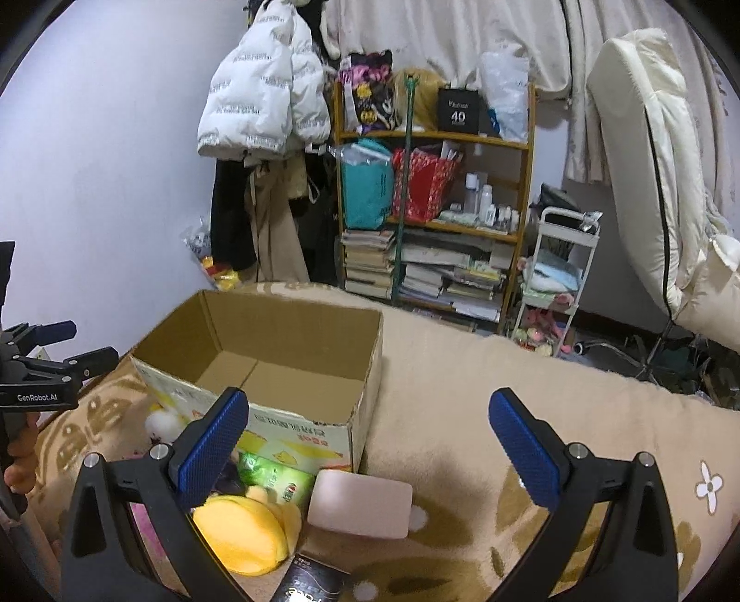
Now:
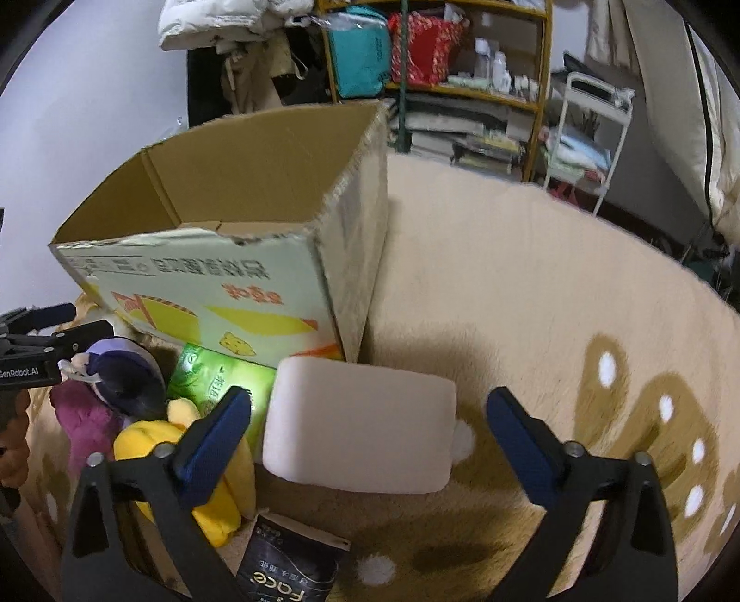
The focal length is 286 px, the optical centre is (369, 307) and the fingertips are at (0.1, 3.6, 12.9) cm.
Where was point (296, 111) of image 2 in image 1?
[325, 307]
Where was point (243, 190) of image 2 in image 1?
[279, 344]
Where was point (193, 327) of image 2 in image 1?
[256, 444]
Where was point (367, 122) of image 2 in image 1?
[375, 329]
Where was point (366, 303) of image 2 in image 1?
[364, 439]
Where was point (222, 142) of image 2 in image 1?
[268, 309]
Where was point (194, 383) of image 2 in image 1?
[256, 477]
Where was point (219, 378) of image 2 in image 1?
[273, 475]
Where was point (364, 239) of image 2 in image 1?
[366, 400]
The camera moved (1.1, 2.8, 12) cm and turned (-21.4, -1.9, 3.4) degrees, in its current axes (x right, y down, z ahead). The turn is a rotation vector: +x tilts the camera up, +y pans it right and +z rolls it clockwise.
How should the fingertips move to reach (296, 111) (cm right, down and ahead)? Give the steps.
In image 1: (325, 307)
Lens distortion: too large to triangulate
Depth ≈ 16.1 cm
Right of the camera ≈ -5.1 cm
Down from the camera ≈ -13.7 cm
From the fingertips = (right, down, depth) - fingertips = (-5.1, -13.7, 16.1) - (0.1, 3.6, 12.9) = (-5.2, -17.3, 3.2) cm
Between the fingers? no
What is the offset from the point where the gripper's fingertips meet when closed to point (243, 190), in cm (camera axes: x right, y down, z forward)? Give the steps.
In image 1: (279, 344)
Lens distortion: too large to triangulate
Depth ≈ 22.4 cm
Right of the camera ≈ -11.3 cm
Down from the camera ≈ -10.6 cm
From the fingertips = (right, down, depth) - fingertips = (-11.3, -10.6, 22.4) - (0.1, 3.6, 12.9) = (-11.4, -14.2, 9.5) cm
Between the fingers? no
